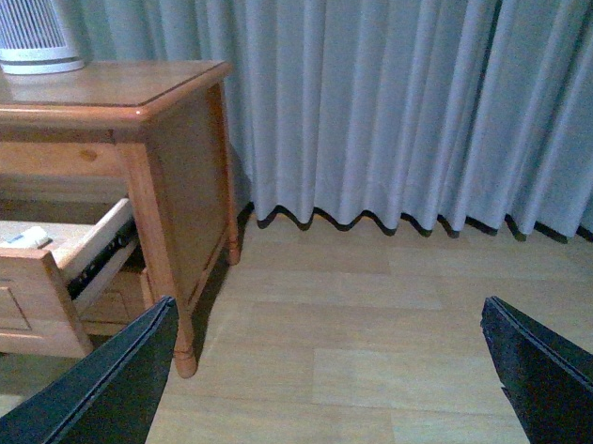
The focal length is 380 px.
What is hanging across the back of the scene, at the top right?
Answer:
It is a long blue-grey curtain.
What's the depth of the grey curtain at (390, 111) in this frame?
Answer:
0.957 meters
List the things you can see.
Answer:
Wooden desk or cabinet, open drawer with a small white item, white ribbed object, curtain, floor, two dark gripper fingers.
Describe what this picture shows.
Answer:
A brown wooden piece of furniture with an open drawer stands on a pale floor in front of a blue-grey curtain, with two dark gripper fingers at the lower edges.
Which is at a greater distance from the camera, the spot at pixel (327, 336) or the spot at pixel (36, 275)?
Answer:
the spot at pixel (327, 336)
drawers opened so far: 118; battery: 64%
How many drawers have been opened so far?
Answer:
118 drawers
